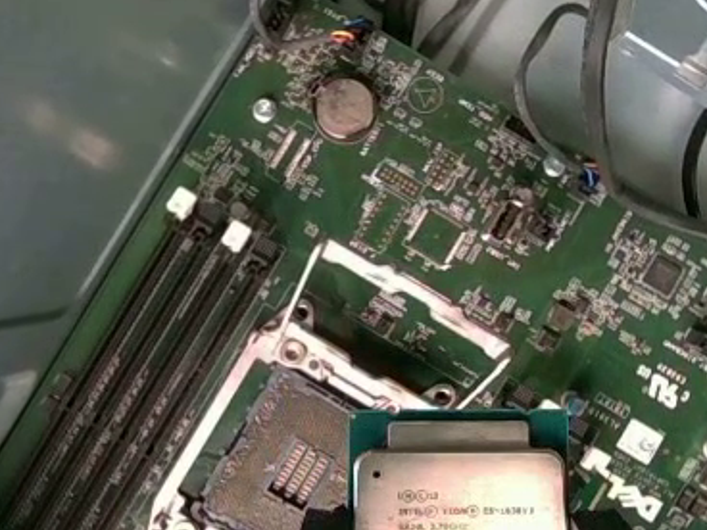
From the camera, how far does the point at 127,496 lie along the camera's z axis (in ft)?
0.862

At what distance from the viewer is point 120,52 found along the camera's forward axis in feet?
0.613

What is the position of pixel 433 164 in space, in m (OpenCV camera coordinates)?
(0.028, -0.035, 0.258)

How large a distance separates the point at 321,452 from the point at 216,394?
4.1 centimetres

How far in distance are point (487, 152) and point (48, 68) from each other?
5.70 inches

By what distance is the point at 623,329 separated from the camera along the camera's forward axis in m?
0.255

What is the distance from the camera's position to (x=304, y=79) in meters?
0.260

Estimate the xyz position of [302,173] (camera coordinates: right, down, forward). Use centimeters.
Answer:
(-1.7, -3.1, 26.1)

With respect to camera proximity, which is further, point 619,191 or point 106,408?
point 106,408

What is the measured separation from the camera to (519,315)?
0.844 ft

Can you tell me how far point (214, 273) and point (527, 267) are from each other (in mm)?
106

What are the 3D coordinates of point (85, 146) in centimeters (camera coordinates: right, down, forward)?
(-6.9, -3.1, 20.0)

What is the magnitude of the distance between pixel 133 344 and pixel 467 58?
15.4cm

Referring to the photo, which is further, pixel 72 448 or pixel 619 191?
pixel 72 448

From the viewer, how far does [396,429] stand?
0.513 ft

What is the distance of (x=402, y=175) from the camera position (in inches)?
10.18

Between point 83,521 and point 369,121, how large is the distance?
166 mm

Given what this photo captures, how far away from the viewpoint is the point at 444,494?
15.0 cm

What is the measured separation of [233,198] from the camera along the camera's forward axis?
0.262 meters

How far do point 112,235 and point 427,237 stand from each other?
4.12 inches
